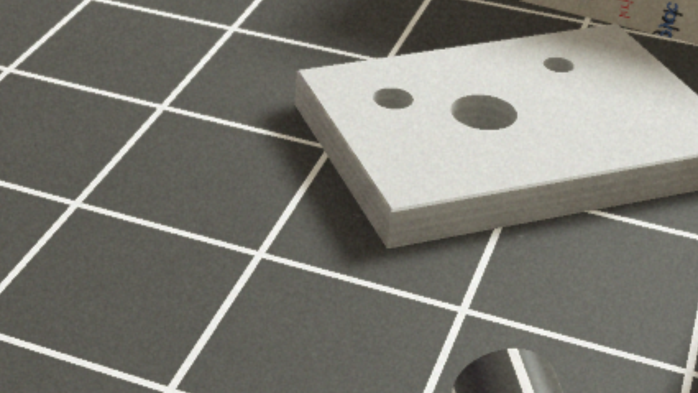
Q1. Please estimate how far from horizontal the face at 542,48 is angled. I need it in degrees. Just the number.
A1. 0

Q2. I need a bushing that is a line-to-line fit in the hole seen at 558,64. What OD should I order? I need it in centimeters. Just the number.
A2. 0.7

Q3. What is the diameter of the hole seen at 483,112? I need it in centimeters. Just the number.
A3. 1.5

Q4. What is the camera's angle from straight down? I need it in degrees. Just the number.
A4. 54

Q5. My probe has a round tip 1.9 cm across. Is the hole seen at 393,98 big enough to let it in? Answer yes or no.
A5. no

